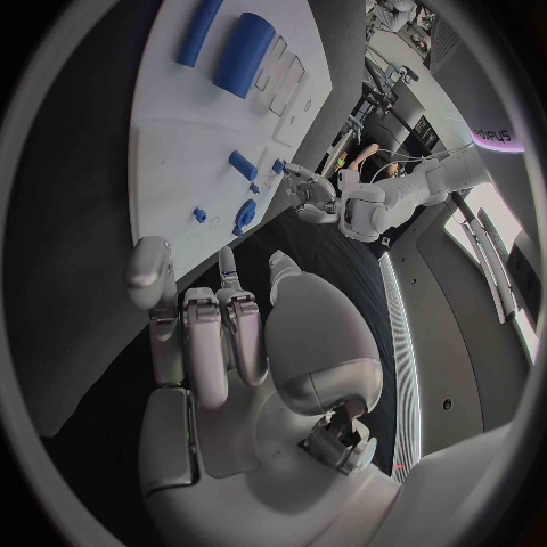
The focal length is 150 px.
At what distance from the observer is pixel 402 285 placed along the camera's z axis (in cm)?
176.3

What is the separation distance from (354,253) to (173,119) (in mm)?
2337

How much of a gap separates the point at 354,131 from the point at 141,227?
6.111ft

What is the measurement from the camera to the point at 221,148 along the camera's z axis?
0.147m

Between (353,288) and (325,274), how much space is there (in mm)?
472

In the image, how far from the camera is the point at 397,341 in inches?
53.87

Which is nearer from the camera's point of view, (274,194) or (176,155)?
(176,155)

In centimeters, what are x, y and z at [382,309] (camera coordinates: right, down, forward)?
(151.9, 38.9, 171.9)

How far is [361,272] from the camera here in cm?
183.0

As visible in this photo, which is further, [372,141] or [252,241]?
[372,141]

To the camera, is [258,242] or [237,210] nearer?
[237,210]

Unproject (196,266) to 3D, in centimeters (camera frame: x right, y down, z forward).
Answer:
(-14.9, -1.2, 29.3)

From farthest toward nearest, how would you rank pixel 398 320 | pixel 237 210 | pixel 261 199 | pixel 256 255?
pixel 398 320 → pixel 256 255 → pixel 261 199 → pixel 237 210

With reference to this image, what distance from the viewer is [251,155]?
0.713ft

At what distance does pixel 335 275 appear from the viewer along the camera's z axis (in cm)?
140.0

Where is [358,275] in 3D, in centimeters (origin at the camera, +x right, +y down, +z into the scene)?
(110.9, 1.9, 172.9)

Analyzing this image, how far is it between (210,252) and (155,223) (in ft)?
0.618

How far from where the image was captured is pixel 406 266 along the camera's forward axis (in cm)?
188.6

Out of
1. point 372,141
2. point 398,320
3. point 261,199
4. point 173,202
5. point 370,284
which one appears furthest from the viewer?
point 370,284

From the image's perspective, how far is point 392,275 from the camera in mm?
2082

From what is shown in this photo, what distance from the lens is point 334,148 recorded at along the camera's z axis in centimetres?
141.8

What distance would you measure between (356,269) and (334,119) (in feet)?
5.436

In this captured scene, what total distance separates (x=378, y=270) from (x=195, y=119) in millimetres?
3098
